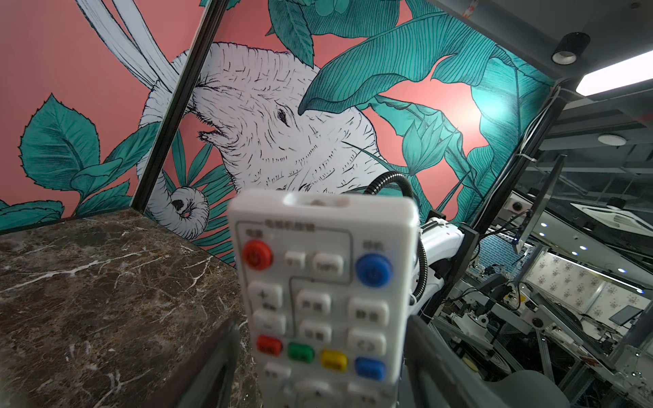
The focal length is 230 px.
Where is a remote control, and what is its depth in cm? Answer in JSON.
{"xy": [325, 250], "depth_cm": 5.8}
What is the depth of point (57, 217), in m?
0.577
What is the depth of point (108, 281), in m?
0.475
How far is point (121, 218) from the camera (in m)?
0.662
